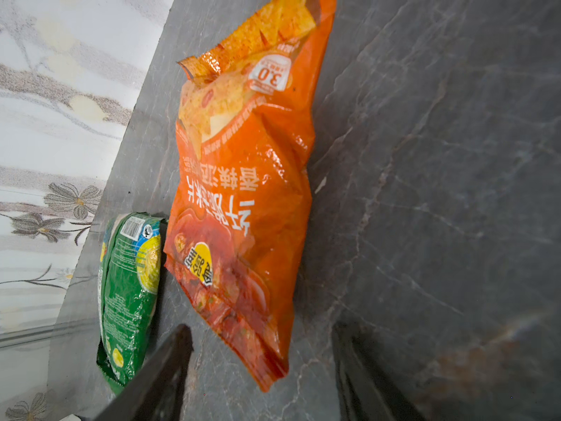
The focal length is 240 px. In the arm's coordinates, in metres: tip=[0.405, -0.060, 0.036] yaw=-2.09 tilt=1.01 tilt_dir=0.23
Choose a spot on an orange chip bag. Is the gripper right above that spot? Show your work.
Orange chip bag: at (244, 129)
Where the gripper would land: (266, 334)
Gap right in the picture ≈ 0.008 m, ignoring height (the point only appears left of the landing spot because of the viewpoint)
Gap up in the picture ≈ 0.076 m
Picture right, in the arm's axes = (cos(yaw), sin(yaw)) = (cos(-2.09), sin(-2.09)) = (-0.496, -0.868)
Picture up, in the arm's axes = (-sin(yaw), cos(yaw)) = (0.868, -0.496)
Move = gap right · picture right + gap up · picture up = 0.008 · (-0.496, -0.868) + 0.076 · (0.868, -0.496) = (0.062, -0.045) m
Goal = tip + move = (0.405, -0.060) + (0.062, -0.045) = (0.467, -0.105) m
Length of the move = √(0.062² + (-0.045)²) = 0.077 m
Lined up (within 0.02 m)? 0.077 ≥ 0.02, so no
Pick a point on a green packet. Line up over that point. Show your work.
Green packet: at (130, 266)
Where the gripper would land: (266, 334)
Gap right in the picture ≈ -0.156 m
Gap up in the picture ≈ 0.021 m
Picture right, in the arm's axes = (cos(yaw), sin(yaw)) = (cos(-2.09), sin(-2.09)) = (-0.496, -0.868)
Picture up, in the arm's axes = (-sin(yaw), cos(yaw)) = (0.868, -0.496)
Move = gap right · picture right + gap up · picture up = -0.156 · (-0.496, -0.868) + 0.021 · (0.868, -0.496) = (0.096, 0.125) m
Goal = tip + move = (0.405, -0.060) + (0.096, 0.125) = (0.501, 0.065) m
Length of the move = √(0.096² + 0.125²) = 0.158 m
Lined up before moving (within 0.02 m)? 0.158 ≥ 0.02, so no
